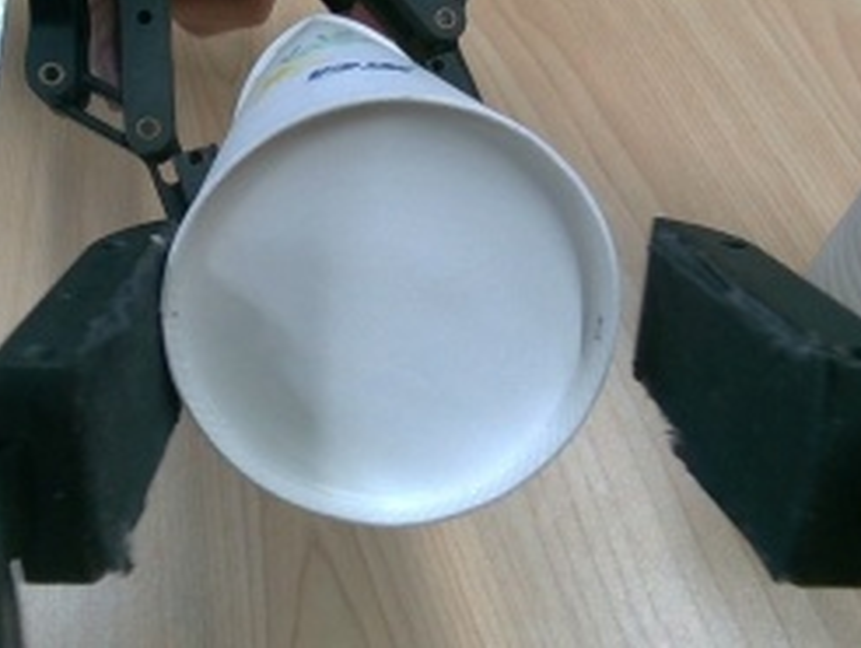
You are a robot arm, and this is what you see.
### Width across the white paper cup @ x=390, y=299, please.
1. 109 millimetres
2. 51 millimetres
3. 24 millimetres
2. 51 millimetres

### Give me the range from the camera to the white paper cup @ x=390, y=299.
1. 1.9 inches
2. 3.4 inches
2. 3.4 inches

